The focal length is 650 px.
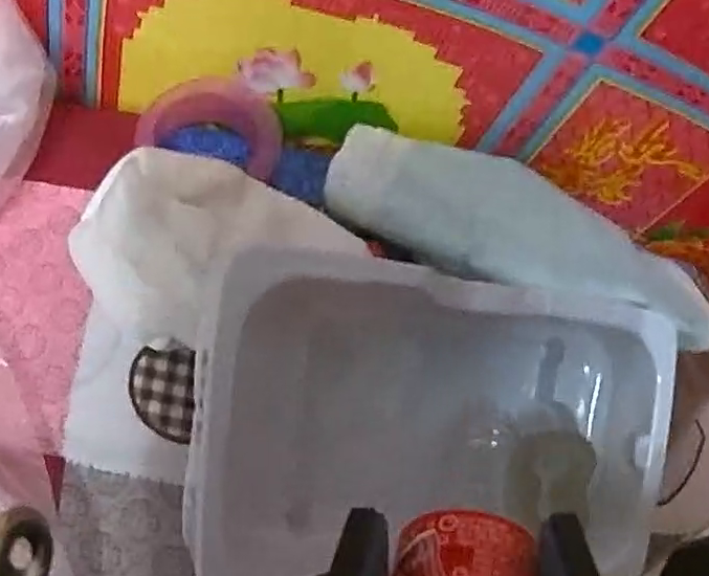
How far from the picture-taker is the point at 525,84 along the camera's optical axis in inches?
7.37

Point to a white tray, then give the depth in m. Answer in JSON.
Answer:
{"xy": [433, 405], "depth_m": 0.156}

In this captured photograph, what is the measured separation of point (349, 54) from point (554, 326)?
100 millimetres

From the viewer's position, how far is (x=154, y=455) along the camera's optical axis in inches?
6.03

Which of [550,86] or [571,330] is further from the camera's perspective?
[550,86]

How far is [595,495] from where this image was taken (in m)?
0.154

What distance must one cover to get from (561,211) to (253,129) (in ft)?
0.327

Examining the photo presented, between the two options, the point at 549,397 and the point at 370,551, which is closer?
the point at 370,551

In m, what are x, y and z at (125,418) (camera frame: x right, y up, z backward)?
(-0.060, -0.032, -0.155)

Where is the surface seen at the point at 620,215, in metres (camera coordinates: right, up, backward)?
(0.103, 0.031, -0.236)

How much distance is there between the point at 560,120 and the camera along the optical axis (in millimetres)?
198

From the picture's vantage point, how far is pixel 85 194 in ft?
0.601

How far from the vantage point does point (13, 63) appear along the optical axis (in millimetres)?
158

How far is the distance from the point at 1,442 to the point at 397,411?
9.9 cm

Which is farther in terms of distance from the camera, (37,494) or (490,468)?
(490,468)

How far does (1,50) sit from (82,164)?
47mm

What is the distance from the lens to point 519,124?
0.202 meters

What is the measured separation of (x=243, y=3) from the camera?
0.170 meters
